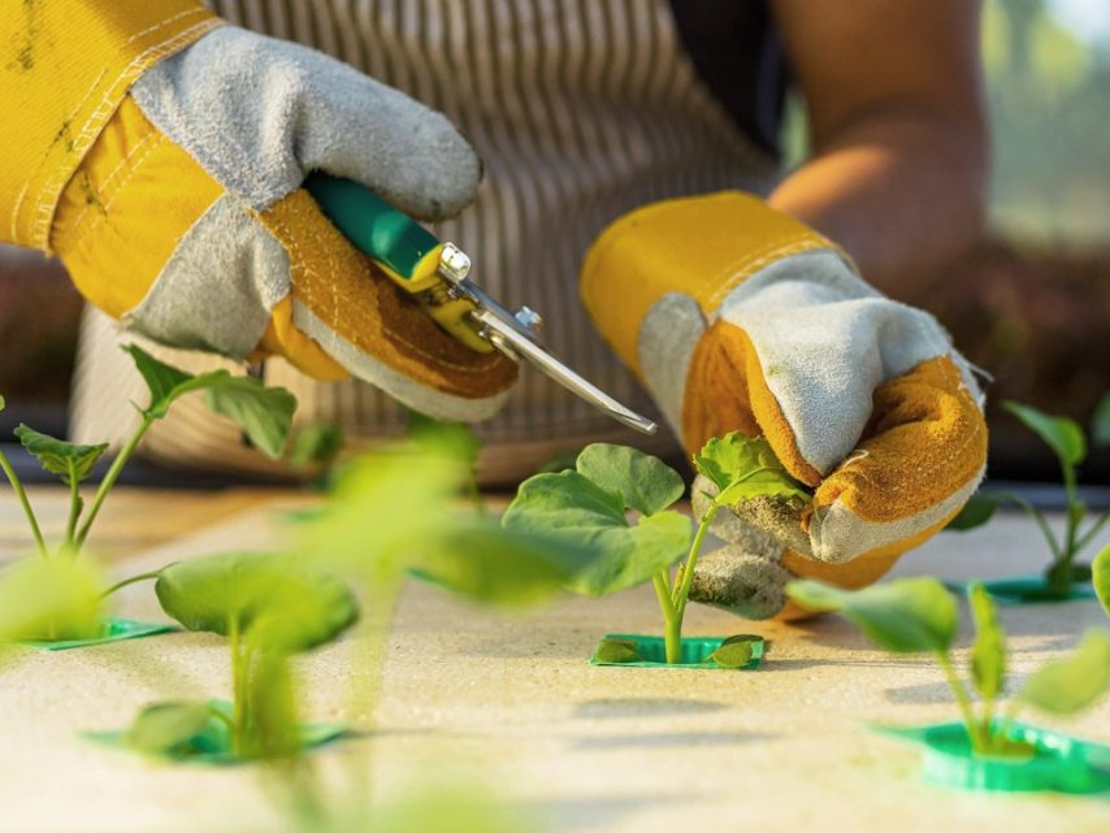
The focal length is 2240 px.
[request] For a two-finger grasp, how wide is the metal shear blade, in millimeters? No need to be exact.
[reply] 17 mm
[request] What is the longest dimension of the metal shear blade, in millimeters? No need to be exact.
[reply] 97 mm
